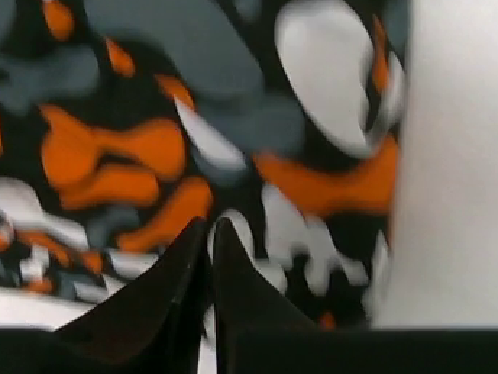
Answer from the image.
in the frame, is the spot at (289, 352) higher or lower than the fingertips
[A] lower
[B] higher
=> A
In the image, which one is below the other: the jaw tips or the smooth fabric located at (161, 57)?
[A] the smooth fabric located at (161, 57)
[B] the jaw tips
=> B
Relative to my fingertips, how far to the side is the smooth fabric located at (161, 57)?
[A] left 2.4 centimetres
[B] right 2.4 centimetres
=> A
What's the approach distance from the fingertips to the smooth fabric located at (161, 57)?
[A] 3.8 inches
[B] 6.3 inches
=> A
